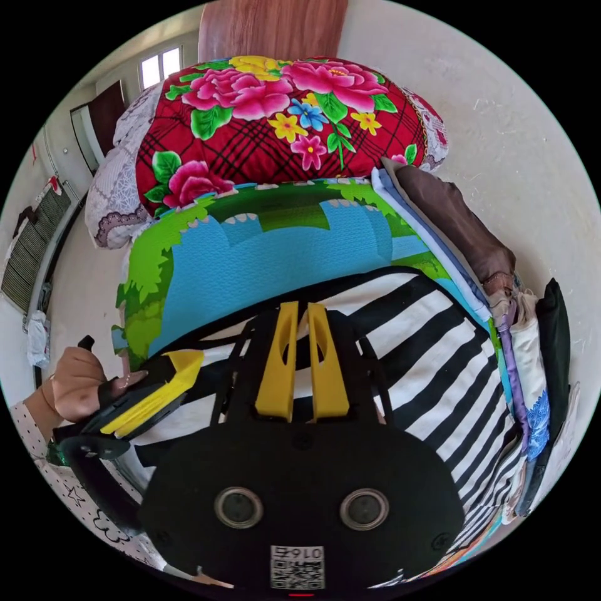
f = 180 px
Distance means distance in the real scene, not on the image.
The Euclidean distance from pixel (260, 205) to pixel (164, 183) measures 0.21 m.
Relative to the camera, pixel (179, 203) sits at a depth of 0.29 m.
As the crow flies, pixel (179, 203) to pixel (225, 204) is 0.11 m.
